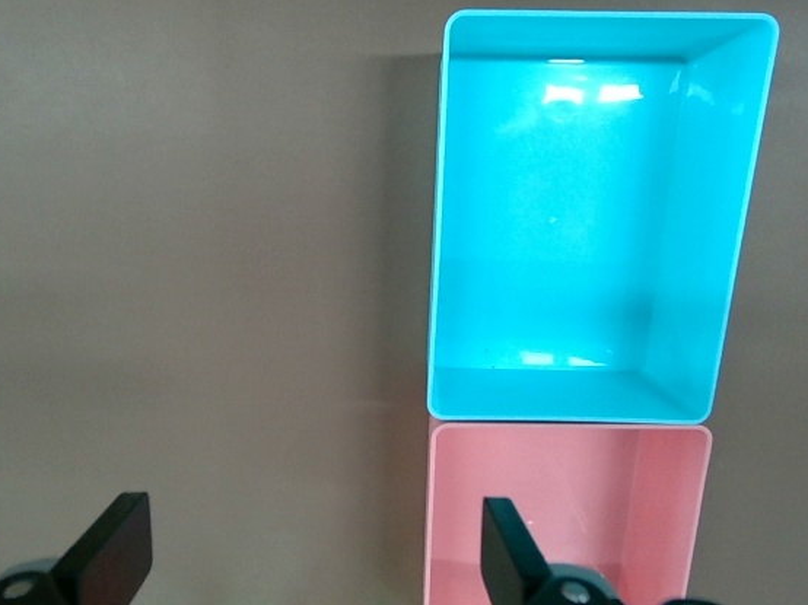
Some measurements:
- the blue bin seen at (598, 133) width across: 25 centimeters
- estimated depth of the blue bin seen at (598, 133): 52 centimeters
